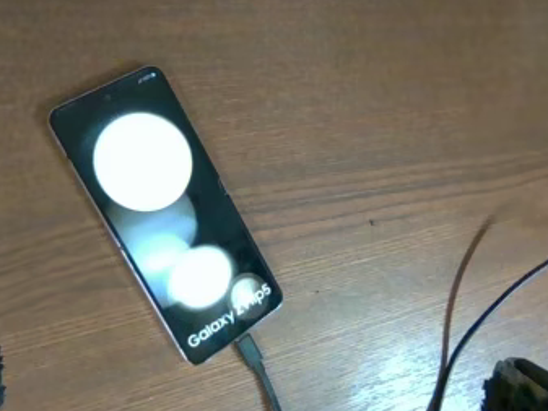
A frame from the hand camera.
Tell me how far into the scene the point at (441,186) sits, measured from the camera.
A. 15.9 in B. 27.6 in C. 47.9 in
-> A
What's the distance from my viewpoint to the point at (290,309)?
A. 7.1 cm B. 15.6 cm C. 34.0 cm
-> C
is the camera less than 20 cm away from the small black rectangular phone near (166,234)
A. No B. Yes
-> A
